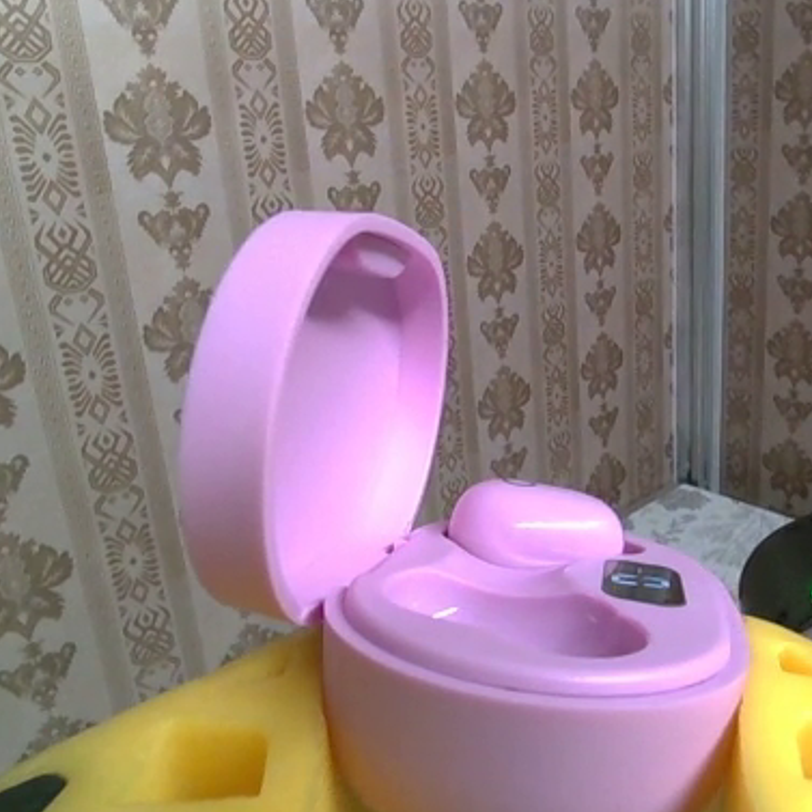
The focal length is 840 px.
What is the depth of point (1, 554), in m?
0.516
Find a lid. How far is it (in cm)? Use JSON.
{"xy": [324, 343], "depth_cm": 9.5}
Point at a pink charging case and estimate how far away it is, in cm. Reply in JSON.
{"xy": [535, 668], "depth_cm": 6.3}
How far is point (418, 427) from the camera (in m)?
0.114
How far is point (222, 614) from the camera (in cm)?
62.8
